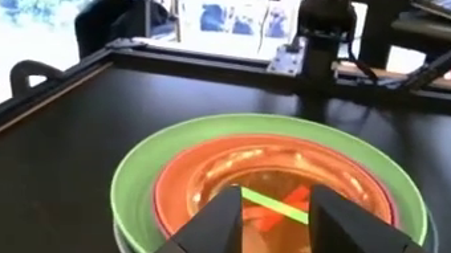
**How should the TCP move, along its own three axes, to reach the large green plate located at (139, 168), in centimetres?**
Left by 9.0 centimeters, down by 10.2 centimeters, forward by 23.4 centimeters.

